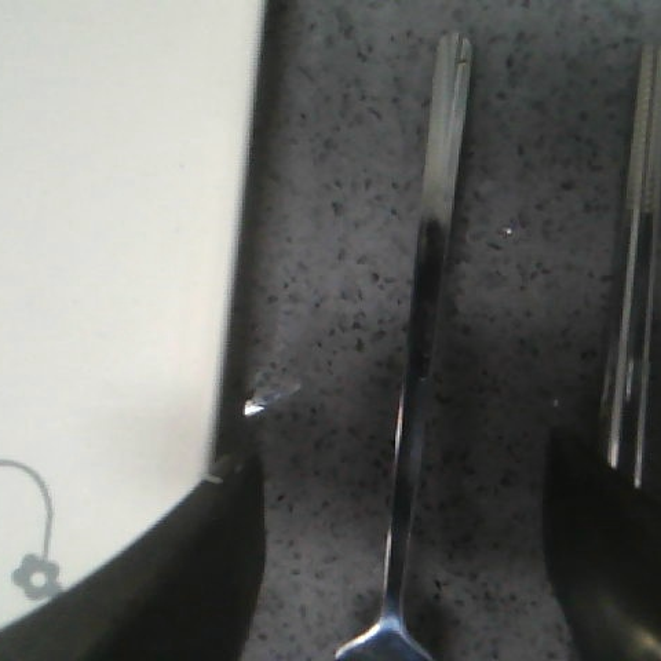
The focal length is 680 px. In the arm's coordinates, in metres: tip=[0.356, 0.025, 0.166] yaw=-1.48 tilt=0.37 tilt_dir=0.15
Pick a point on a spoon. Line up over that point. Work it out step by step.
Spoon: pixel (389, 641)
Going straight down, the gripper lands at: (415, 447)
Gap right in the picture ≈ -0.008 m
Gap up in the picture ≈ -0.045 m
Picture right, in the arm's axes = (cos(yaw), sin(yaw)) = (cos(-1.48), sin(-1.48)) = (0.091, -0.996)
Picture up, in the arm's axes = (-sin(yaw), cos(yaw)) = (0.996, 0.091)
Move = gap right · picture right + gap up · picture up = -0.008 · (0.091, -0.996) + (-0.045) · (0.996, 0.091) = (-0.046, 0.004) m
Target = tip + move = (0.356, 0.025) + (-0.046, 0.004) = (0.310, 0.029) m
Length of the move = √((-0.046)² + 0.004²) = 0.046 m
Already lined up (within 0.02 m)? 0.046 ≥ 0.02, so no
